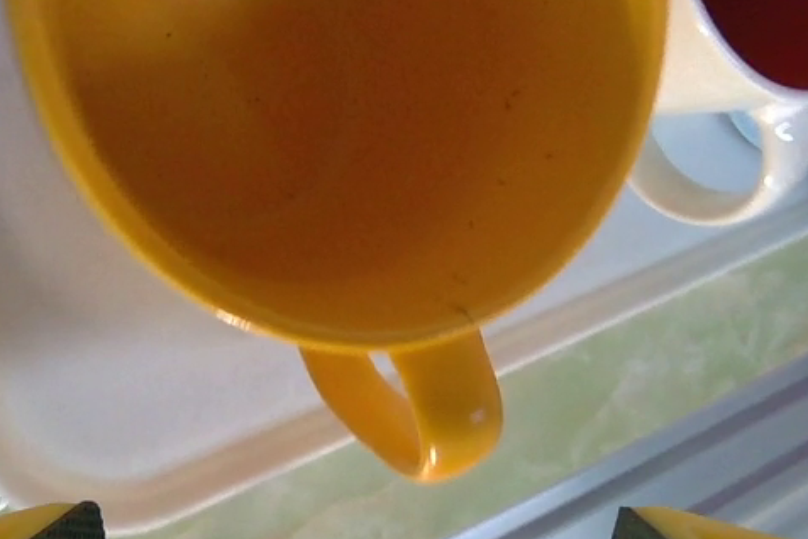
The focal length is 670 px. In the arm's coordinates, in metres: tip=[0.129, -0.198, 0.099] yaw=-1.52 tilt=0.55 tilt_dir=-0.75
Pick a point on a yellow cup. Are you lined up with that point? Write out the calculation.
Yellow cup: at (348, 104)
Where the gripper would land: (226, 362)
Gap right in the picture ≈ 0.028 m
Gap up in the picture ≈ 0.065 m
Picture right, in the arm's axes = (cos(yaw), sin(yaw)) = (cos(-1.52), sin(-1.52)) = (0.051, -0.999)
Picture up, in the arm's axes = (-sin(yaw), cos(yaw)) = (0.999, 0.051)
Move = gap right * picture right + gap up * picture up = 0.028 * (0.051, -0.999) + 0.065 * (0.999, 0.051) = (0.066, -0.025) m
Target = tip + move = (0.129, -0.198) + (0.066, -0.025) = (0.195, -0.223) m
Length of the move = sqrt(0.066^2 + (-0.025)^2) = 0.071 m
Lined up (within 0.02 m)? 0.071 >= 0.02, so no
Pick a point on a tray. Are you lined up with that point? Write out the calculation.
Tray: at (94, 392)
Where the gripper would land: (226, 362)
Gap right in the picture ≈ -0.032 m
Gap up in the picture ≈ -0.004 m
Picture right, in the arm's axes = (cos(yaw), sin(yaw)) = (cos(-1.52), sin(-1.52)) = (0.051, -0.999)
Picture up, in the arm's axes = (-sin(yaw), cos(yaw)) = (0.999, 0.051)
Move = gap right * picture right + gap up * picture up = -0.032 * (0.051, -0.999) + (-0.004) * (0.999, 0.051) = (-0.006, 0.032) m
Target = tip + move = (0.129, -0.198) + (-0.006, 0.032) = (0.123, -0.166) m
Length of the move = sqrt((-0.006)^2 + 0.032^2) = 0.033 m
Lined up (within 0.02 m)? 0.033 >= 0.02, so no
